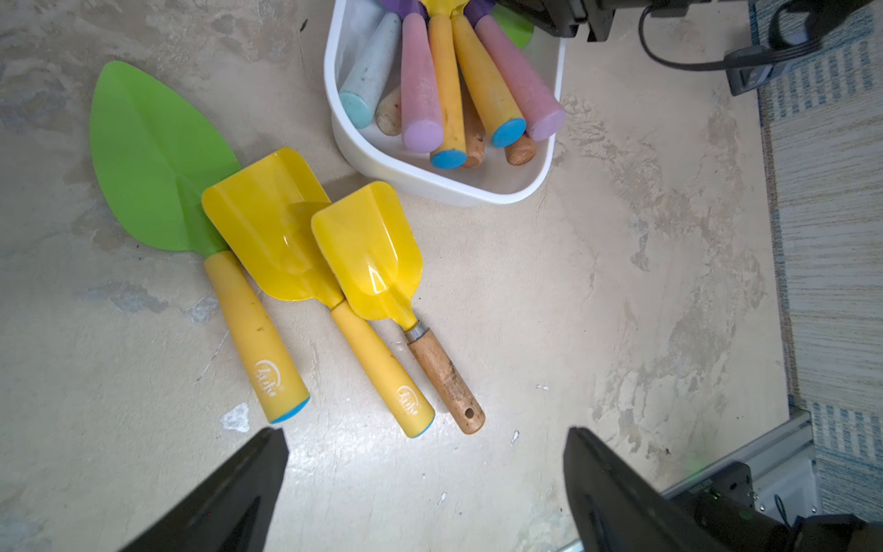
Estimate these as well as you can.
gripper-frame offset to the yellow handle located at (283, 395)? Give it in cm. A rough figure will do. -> left by 8 cm, down by 5 cm, forward by 6 cm
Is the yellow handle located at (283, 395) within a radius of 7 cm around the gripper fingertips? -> no
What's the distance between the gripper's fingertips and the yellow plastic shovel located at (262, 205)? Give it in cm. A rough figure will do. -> 16 cm
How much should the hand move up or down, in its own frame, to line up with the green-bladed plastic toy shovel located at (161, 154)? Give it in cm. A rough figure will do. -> up by 6 cm
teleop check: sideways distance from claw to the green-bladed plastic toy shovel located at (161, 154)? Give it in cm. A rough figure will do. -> left by 15 cm
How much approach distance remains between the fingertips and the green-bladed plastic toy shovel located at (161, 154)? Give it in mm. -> 125 mm
